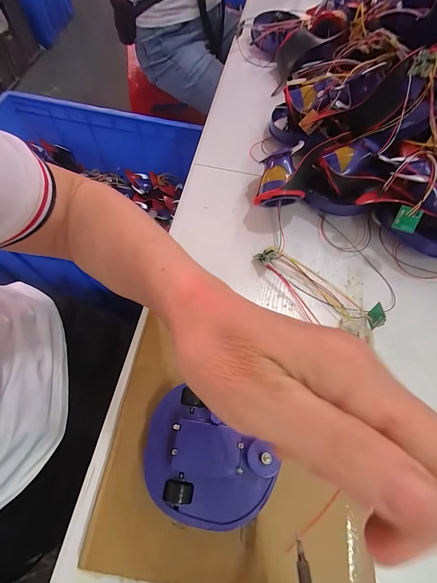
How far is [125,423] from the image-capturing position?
0.25 m

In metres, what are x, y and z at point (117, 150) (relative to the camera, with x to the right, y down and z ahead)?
(-0.268, -0.375, 0.737)

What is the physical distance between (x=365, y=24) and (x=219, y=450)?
0.62 metres

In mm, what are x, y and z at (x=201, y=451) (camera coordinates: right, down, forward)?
(-14, 128, 224)

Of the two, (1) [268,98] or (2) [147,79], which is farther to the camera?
(2) [147,79]

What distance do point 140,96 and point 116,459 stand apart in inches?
43.35

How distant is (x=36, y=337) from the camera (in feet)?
1.08

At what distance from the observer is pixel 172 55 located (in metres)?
0.79

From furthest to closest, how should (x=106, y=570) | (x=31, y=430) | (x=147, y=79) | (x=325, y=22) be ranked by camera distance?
(x=147, y=79)
(x=325, y=22)
(x=31, y=430)
(x=106, y=570)

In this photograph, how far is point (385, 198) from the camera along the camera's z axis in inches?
12.33

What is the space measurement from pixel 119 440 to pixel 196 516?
88mm

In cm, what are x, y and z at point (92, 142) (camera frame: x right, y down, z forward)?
(-33.4, -39.5, 73.9)

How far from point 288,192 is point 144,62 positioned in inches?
34.22

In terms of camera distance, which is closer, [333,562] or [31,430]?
[333,562]

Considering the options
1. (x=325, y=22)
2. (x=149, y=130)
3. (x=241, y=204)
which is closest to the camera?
(x=241, y=204)

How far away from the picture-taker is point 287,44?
1.612ft

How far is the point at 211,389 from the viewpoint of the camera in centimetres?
10.2

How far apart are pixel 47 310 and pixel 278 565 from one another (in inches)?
14.30

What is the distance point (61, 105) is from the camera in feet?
2.21

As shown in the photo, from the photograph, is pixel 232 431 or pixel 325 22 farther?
pixel 325 22

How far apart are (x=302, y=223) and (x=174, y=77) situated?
784 mm

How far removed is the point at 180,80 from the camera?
0.85 m

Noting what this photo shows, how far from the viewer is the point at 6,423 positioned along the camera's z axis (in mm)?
274
